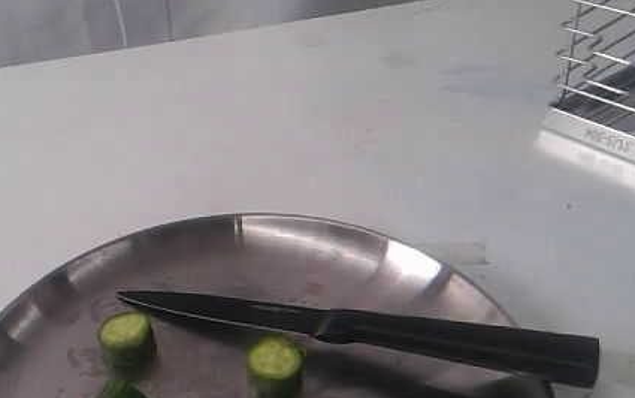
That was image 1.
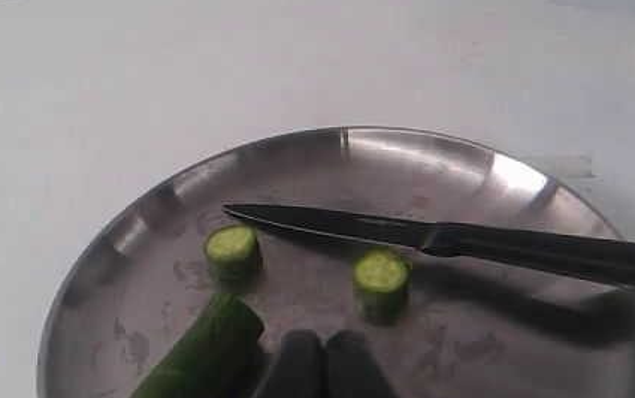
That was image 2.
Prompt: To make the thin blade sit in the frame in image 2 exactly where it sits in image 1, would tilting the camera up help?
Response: yes

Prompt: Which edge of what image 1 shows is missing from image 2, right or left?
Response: right

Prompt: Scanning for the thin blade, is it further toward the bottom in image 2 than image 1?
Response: no

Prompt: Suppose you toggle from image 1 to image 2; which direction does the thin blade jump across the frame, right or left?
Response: right

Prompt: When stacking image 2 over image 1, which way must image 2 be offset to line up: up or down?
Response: down

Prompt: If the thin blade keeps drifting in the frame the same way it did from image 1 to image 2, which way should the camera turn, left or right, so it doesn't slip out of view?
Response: right

